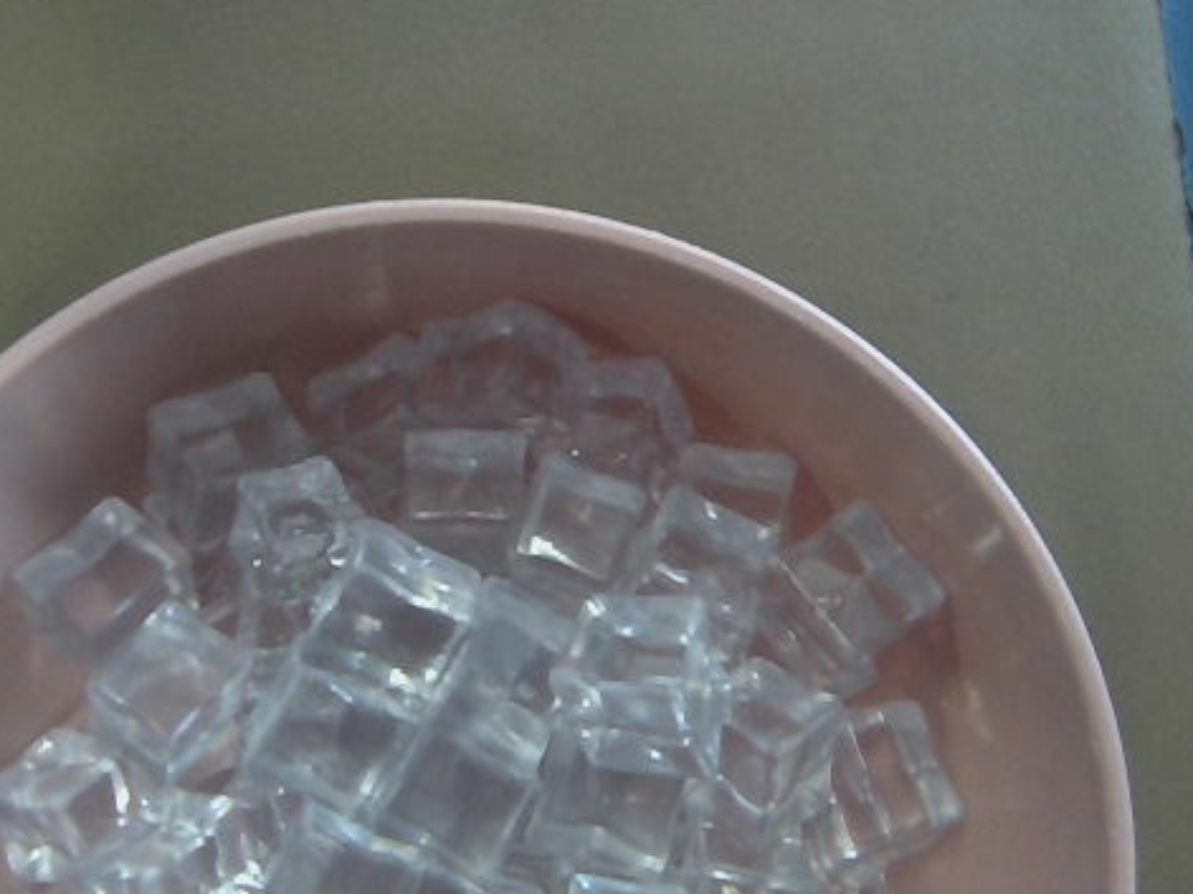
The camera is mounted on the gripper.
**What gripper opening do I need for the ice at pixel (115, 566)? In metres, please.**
0.029 m

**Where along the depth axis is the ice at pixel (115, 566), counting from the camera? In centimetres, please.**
21.5 cm

